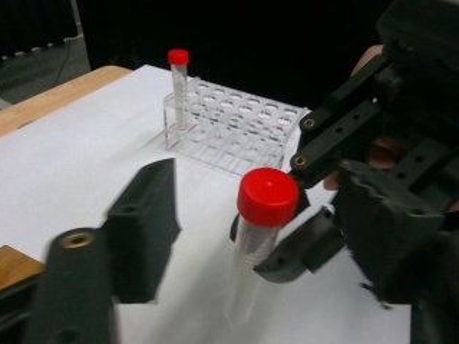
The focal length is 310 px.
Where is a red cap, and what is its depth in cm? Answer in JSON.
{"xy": [267, 201], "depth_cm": 10.5}
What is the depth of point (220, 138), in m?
0.371
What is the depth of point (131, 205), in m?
0.078
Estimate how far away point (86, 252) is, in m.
0.065
